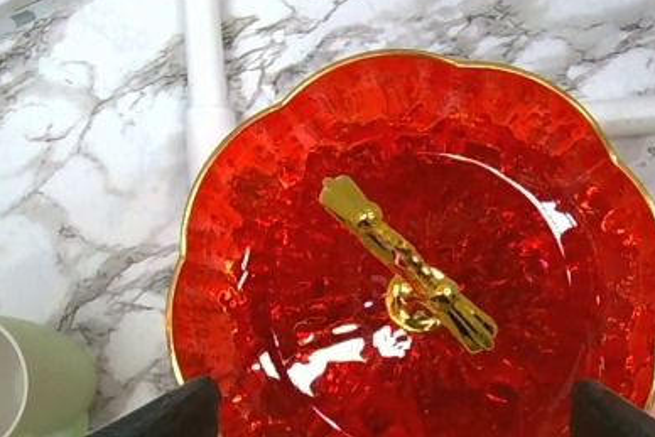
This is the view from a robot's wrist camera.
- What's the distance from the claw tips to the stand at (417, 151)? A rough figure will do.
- 11 centimeters.
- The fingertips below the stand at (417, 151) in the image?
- Yes.
